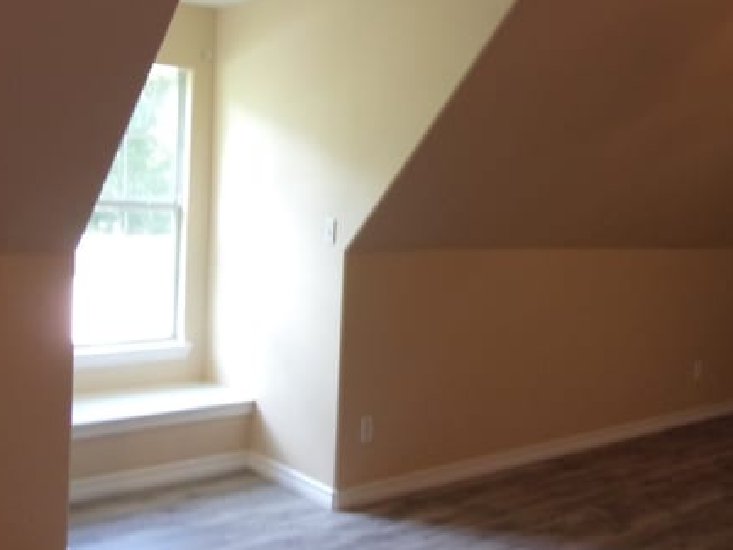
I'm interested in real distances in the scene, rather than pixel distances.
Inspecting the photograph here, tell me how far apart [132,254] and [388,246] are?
142cm

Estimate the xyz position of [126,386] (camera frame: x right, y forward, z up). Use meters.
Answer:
(-1.17, 4.44, -0.54)

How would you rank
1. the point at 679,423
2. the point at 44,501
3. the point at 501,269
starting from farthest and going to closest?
1. the point at 679,423
2. the point at 501,269
3. the point at 44,501

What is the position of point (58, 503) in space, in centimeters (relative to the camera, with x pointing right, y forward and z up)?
(-104, 312, -77)

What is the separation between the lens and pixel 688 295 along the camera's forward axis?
5452 millimetres

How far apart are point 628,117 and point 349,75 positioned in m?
1.24

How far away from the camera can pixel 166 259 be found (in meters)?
4.58

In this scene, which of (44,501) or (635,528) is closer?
(44,501)

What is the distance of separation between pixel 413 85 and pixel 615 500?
6.83ft

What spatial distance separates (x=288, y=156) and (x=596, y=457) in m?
2.26

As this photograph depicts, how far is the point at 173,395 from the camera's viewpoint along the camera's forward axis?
4.33 meters

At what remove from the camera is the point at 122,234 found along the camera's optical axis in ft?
14.6

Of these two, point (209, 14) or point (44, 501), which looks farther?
point (209, 14)

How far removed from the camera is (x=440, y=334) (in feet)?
13.6

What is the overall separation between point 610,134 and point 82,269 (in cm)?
256

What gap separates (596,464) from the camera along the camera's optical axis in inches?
179

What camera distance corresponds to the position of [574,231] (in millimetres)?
4529

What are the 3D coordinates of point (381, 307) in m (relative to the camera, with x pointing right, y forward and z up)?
(0.07, 3.89, -0.14)

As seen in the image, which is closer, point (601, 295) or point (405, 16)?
point (405, 16)

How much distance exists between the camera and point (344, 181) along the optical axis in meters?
3.71

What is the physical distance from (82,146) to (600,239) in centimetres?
295

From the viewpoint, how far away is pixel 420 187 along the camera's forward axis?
3.59 meters

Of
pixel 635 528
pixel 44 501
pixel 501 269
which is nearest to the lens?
pixel 44 501
